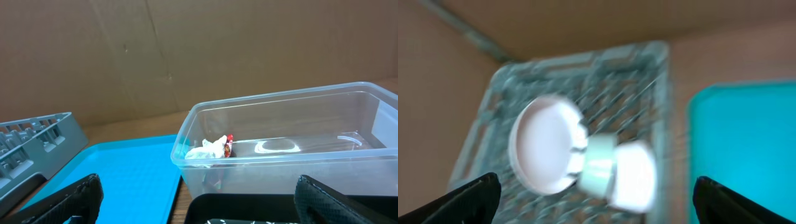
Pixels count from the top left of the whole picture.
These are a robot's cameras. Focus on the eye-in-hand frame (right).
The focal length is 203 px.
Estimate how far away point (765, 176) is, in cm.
33.6
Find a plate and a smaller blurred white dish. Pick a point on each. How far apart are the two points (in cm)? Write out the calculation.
Plate: pixel (544, 143), depth ~ 40.9 cm
Smaller blurred white dish: pixel (631, 177), depth ~ 30.4 cm
Difference across the image ~ 16.2 cm
Depth difference = 40.9 - 30.4 = 10.5 cm
Distance = sqrt(difference across the image**2 + depth difference**2) = sqrt(16.2**2 + 10.5**2) = 19.3 cm
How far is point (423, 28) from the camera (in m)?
0.53
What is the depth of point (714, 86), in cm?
43.0
